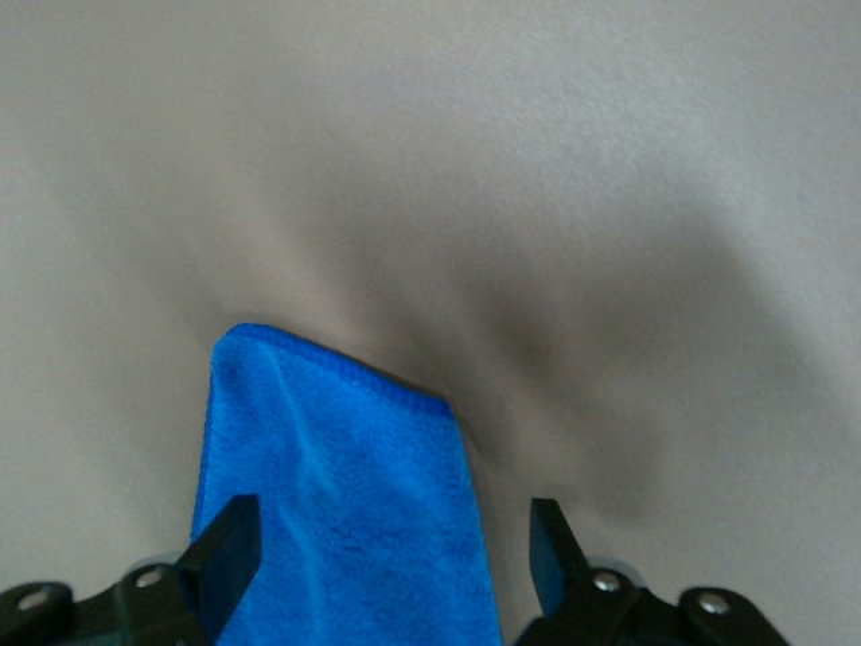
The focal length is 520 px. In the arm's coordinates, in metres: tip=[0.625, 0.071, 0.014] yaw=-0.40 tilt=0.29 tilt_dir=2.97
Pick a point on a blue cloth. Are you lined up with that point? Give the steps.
Blue cloth: at (351, 456)
Spot straight below the gripper: (405, 506)
Gap right in the image ≈ -0.018 m
Gap up in the image ≈ 0.015 m
Image right, in the arm's axes = (cos(yaw), sin(yaw)) = (cos(-0.40), sin(-0.40)) = (0.921, -0.389)
Image up, in the arm's axes = (-sin(yaw), cos(yaw)) = (0.389, 0.921)
Move = gap right · image right + gap up · image up = -0.018 · (0.921, -0.389) + 0.015 · (0.389, 0.921) = (-0.011, 0.021) m
Goal = tip + move = (0.625, 0.071) + (-0.011, 0.021) = (0.614, 0.092) m
Length of the move = √((-0.011)² + 0.021²) = 0.024 m
Lined up (within 0.02 m)? 0.024 ≥ 0.02, so no
